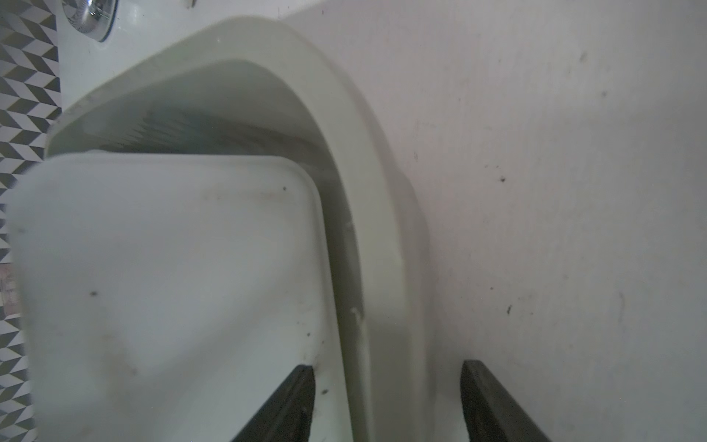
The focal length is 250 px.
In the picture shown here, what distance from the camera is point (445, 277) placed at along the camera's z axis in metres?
0.100

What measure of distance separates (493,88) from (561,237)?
0.175 feet

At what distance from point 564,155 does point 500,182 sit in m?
0.019

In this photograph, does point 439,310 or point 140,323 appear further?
point 439,310

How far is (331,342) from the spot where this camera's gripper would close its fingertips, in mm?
25

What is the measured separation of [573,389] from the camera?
0.080m

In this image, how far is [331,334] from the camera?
0.358ft

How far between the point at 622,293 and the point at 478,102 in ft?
0.240

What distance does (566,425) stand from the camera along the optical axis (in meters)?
0.081

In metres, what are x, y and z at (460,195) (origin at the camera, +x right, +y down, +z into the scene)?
(0.037, -0.012, 0.096)

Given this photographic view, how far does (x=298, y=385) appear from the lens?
77mm

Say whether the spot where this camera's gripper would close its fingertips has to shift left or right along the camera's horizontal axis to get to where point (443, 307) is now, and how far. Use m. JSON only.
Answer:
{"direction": "right", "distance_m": 0.027}

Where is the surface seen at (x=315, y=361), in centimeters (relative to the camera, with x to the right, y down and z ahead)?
(-2.1, 5.3, 10.6)

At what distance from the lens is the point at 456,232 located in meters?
0.097

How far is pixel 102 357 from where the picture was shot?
0.230 ft

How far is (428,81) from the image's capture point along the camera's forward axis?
0.101m

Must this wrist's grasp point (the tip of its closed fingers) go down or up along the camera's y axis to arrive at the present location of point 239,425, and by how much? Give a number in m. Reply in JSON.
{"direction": "down", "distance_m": 0.021}

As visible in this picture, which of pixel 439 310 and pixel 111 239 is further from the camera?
pixel 439 310

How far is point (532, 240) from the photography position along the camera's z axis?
0.276ft

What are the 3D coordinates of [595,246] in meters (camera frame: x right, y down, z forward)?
(0.071, 0.005, 0.076)

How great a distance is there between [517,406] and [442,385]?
39 mm

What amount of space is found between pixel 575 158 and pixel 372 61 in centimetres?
8.9

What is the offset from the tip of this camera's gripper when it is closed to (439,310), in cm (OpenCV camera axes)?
(2.5, -1.9, 0.7)
